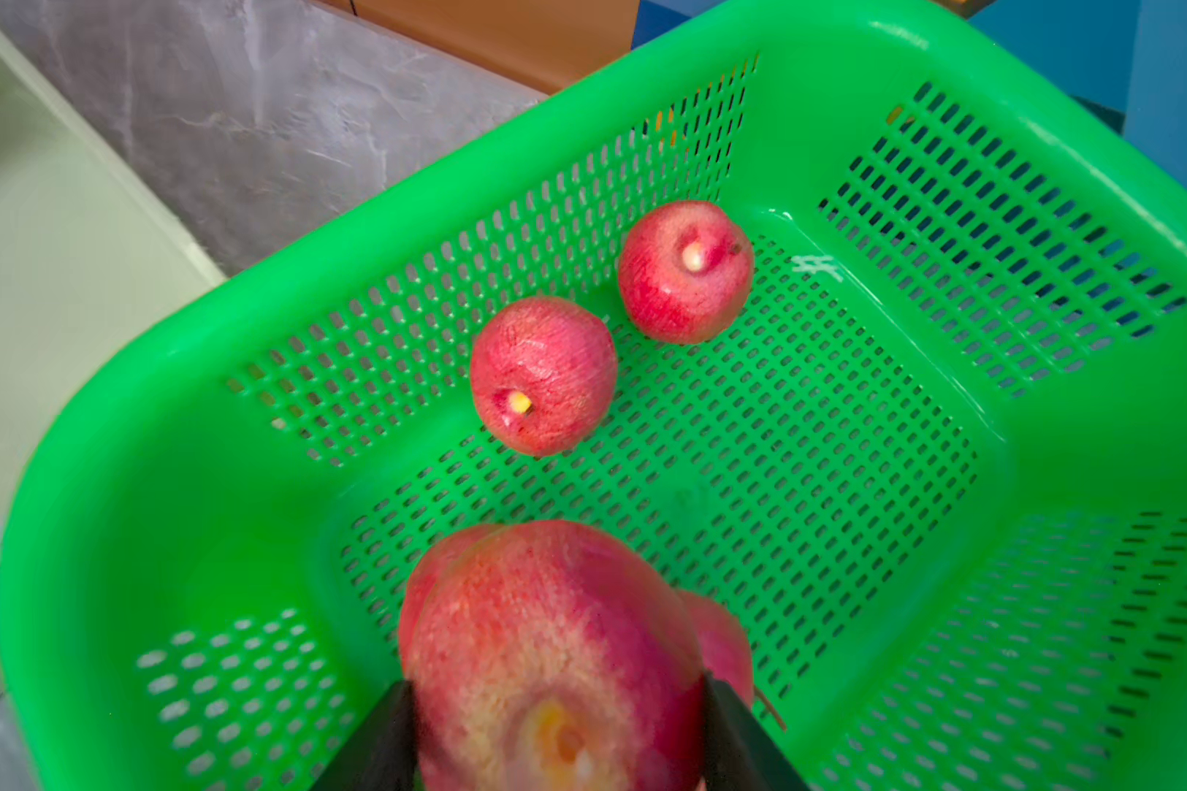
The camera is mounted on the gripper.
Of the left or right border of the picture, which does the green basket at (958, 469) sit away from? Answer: left
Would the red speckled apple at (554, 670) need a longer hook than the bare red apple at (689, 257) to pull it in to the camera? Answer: no
